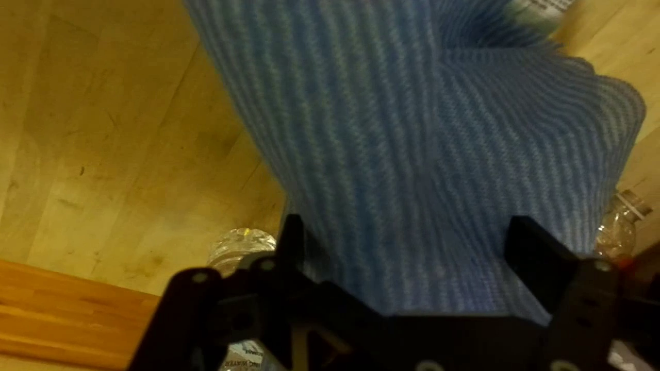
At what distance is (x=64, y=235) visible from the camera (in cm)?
29.8

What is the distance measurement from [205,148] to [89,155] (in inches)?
3.01

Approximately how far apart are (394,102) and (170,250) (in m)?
0.27

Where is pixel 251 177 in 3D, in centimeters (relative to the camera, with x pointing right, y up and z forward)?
(-6.2, 0.7, 28.5)

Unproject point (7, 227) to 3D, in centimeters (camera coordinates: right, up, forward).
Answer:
(-24.6, -3.0, 28.6)

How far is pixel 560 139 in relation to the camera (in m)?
0.15

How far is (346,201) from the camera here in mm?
133

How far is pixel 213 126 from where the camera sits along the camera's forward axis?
0.25 metres

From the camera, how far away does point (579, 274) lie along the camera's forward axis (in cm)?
11.0

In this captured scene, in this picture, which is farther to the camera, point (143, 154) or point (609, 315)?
point (143, 154)

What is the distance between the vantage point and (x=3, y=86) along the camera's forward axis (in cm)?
22.1

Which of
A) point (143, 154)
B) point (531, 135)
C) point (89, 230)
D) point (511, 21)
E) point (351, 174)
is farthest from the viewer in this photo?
point (89, 230)

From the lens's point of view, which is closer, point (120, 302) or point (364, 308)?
point (364, 308)

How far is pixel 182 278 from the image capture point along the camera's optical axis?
10.6cm

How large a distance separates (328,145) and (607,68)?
249 mm

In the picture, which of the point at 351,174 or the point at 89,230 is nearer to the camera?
the point at 351,174

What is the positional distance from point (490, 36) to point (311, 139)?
12.8cm

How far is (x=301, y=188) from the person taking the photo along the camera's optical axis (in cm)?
13.4

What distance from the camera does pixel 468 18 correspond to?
18.6 centimetres

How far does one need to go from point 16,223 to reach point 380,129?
302 mm

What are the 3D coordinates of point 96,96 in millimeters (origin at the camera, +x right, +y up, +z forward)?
(-144, 55, 231)

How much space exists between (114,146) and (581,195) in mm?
271

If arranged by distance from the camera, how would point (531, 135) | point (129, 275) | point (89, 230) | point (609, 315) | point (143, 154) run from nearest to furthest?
point (609, 315), point (531, 135), point (143, 154), point (89, 230), point (129, 275)
